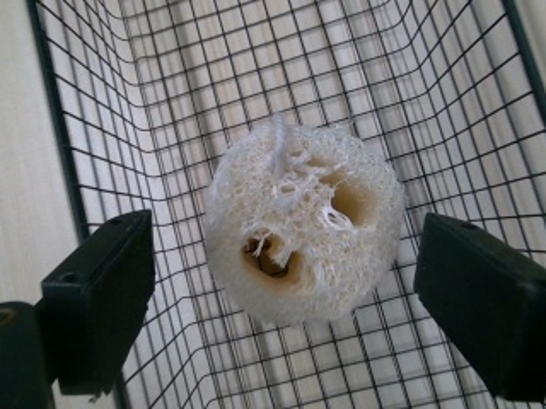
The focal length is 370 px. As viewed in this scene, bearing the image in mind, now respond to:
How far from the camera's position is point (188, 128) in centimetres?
19.6

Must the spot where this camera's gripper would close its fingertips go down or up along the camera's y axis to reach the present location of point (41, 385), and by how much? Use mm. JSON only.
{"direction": "down", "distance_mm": 17}

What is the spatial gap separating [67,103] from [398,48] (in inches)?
7.12

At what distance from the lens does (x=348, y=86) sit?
0.193 metres

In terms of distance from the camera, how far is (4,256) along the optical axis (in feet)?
0.646

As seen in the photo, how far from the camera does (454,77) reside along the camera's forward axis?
18.9cm

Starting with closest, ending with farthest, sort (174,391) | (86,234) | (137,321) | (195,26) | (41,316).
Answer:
(41,316)
(137,321)
(86,234)
(174,391)
(195,26)

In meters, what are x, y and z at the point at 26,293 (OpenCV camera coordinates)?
(-0.136, 0.050, 0.195)

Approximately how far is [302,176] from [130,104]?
134 millimetres

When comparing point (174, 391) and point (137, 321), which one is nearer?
point (137, 321)

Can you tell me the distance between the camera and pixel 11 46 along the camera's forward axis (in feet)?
0.671

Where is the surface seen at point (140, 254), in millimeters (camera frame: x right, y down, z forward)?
(-31, 12, 86)

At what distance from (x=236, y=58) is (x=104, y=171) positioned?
94 millimetres

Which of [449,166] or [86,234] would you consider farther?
[449,166]

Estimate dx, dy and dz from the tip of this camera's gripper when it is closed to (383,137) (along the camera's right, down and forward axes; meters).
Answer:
(0.054, -0.040, 0.078)

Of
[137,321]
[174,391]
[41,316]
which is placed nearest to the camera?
[41,316]

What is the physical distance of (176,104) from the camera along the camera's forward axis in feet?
0.647

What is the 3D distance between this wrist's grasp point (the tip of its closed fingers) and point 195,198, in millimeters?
92

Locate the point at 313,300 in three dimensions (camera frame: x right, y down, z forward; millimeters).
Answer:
(12, 29, 111)

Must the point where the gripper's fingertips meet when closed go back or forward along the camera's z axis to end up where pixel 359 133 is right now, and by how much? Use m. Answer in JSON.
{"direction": "forward", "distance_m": 0.079}

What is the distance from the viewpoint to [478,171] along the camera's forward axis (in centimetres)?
18.7

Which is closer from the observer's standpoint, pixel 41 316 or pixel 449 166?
pixel 41 316

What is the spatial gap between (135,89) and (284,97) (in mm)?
82

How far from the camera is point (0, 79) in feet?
0.667

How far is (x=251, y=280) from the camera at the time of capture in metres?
0.109

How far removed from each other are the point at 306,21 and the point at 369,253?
0.140 metres

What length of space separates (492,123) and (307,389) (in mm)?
159
